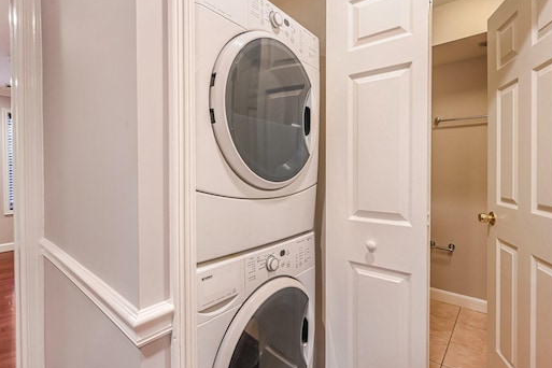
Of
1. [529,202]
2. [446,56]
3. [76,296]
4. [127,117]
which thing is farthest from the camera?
[446,56]

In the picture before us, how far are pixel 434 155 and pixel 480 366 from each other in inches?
61.5

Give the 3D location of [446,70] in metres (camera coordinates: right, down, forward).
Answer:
(1.48, -0.99, 2.32)

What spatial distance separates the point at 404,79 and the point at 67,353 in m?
1.64

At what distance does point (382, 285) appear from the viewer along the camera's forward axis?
115 cm

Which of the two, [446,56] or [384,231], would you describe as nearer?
[384,231]

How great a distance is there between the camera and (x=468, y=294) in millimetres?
2373

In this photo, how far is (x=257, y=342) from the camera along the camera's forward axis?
962 mm

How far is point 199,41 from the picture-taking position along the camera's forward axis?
0.73m

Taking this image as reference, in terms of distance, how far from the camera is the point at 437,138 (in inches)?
94.9

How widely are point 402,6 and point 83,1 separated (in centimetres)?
111

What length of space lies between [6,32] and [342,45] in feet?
9.43

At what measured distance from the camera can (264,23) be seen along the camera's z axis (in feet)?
3.08

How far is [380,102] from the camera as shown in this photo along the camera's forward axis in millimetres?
1100

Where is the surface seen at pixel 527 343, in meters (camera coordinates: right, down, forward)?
(1.06, 0.67, 1.18)

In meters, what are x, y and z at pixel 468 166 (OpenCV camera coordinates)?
(1.62, -0.15, 2.28)

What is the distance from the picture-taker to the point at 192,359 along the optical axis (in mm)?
699

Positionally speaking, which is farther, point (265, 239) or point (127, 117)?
point (265, 239)

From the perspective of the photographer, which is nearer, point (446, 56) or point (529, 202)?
point (529, 202)

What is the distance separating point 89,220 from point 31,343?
0.85 m

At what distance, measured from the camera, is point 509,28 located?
1.25 meters

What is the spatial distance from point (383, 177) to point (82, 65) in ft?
3.76

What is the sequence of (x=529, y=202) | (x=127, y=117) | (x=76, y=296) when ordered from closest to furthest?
1. (x=127, y=117)
2. (x=76, y=296)
3. (x=529, y=202)
